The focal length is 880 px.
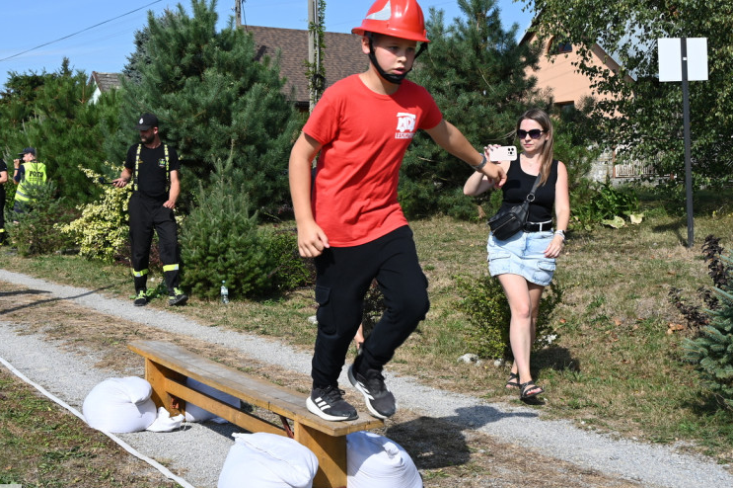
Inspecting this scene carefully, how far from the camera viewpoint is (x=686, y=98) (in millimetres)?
12031

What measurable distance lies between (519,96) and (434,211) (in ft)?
10.0

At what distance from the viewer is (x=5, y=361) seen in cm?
745

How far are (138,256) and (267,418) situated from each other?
5456 millimetres

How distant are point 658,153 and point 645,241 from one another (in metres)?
2.18

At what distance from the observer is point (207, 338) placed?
29.0ft

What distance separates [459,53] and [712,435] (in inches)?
565

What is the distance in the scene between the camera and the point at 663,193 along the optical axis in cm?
1463

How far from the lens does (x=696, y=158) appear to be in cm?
1412

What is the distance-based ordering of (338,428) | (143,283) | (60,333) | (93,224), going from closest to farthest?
(338,428), (60,333), (143,283), (93,224)

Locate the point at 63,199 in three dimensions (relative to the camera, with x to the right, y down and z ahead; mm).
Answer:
(-6386, -944, 18281)

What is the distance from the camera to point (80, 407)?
19.9 ft

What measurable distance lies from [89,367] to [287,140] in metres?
10.1

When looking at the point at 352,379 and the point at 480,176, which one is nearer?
the point at 352,379

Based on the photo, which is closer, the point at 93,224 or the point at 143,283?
the point at 143,283

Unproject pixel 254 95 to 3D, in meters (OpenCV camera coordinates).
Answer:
(-2.09, -2.76, 16.26)

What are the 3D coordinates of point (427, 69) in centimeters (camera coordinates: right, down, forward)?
(134, -383, 1938)

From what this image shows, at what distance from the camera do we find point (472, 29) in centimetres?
1883

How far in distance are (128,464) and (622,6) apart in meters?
11.3

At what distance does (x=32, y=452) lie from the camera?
4.91 m

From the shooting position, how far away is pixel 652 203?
61.0 feet

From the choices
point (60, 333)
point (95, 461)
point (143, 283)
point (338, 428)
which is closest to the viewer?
point (338, 428)

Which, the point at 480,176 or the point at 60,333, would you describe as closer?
the point at 480,176
